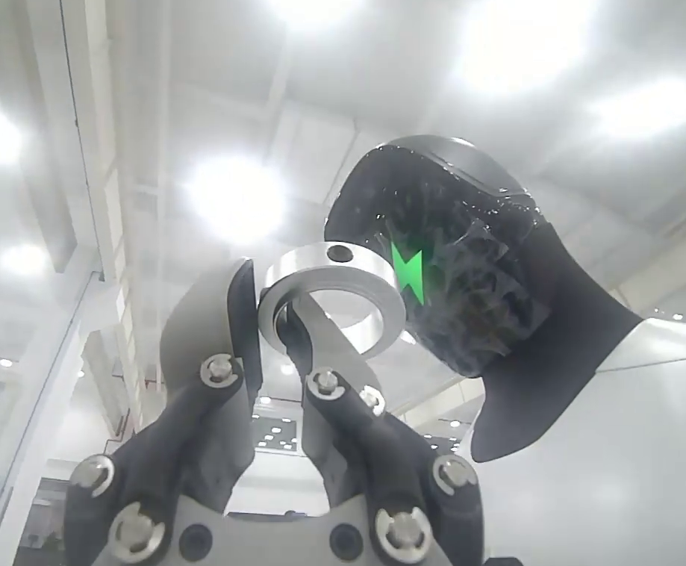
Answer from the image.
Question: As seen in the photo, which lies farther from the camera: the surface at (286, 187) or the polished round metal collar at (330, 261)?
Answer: The surface at (286, 187) is deeper.

